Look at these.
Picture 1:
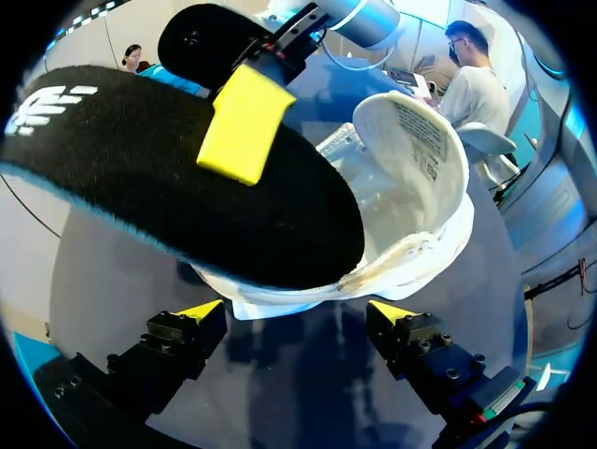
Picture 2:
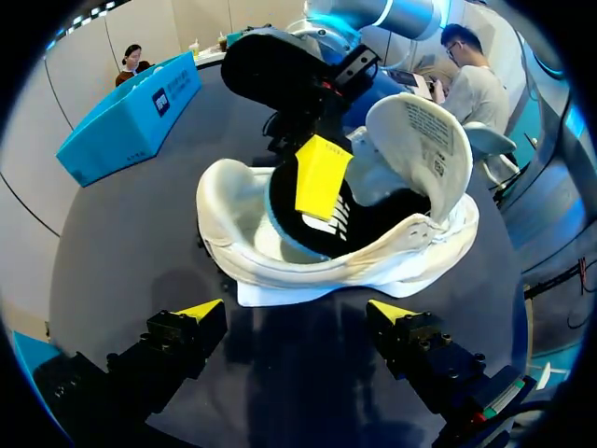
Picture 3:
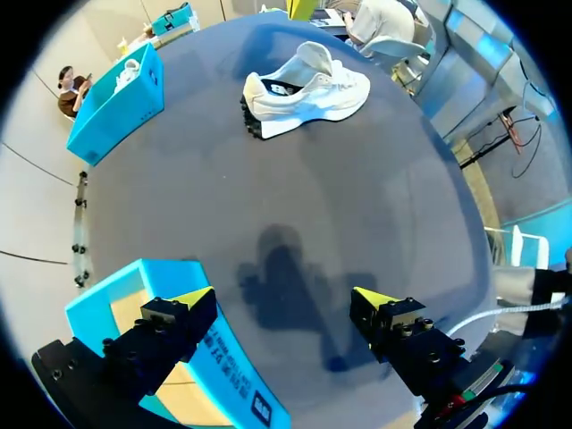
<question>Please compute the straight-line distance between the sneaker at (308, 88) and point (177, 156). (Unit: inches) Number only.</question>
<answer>11.2</answer>
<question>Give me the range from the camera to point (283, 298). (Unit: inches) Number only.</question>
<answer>10.9</answer>
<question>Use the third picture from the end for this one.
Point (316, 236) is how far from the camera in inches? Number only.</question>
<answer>3.0</answer>
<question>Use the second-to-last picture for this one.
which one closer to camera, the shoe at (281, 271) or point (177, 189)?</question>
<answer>shoe at (281, 271)</answer>
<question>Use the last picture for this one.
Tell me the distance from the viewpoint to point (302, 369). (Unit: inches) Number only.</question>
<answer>9.8</answer>
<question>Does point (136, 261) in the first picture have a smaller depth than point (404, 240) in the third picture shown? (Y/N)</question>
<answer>Y</answer>
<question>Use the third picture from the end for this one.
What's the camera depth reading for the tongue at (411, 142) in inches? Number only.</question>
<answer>3.0</answer>
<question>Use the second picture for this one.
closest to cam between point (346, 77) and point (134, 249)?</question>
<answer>point (346, 77)</answer>
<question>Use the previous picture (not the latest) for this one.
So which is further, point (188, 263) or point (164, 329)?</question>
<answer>point (188, 263)</answer>
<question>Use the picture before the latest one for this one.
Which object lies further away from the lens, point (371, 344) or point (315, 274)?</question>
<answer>point (371, 344)</answer>
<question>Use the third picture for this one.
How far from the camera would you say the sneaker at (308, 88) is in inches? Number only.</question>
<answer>9.8</answer>
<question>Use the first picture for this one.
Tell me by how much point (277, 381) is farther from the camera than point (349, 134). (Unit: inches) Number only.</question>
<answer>1.1</answer>
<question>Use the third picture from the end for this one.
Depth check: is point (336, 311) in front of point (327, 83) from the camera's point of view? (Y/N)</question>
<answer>Y</answer>
